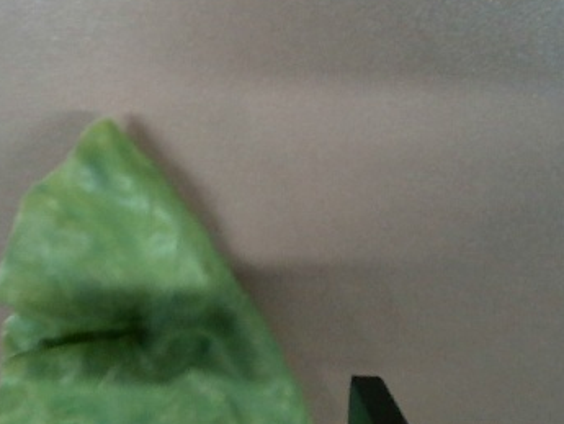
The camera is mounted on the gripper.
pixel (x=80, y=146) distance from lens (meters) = 0.16
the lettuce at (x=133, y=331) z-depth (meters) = 0.18
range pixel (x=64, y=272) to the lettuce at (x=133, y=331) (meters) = 0.03
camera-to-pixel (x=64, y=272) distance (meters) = 0.17
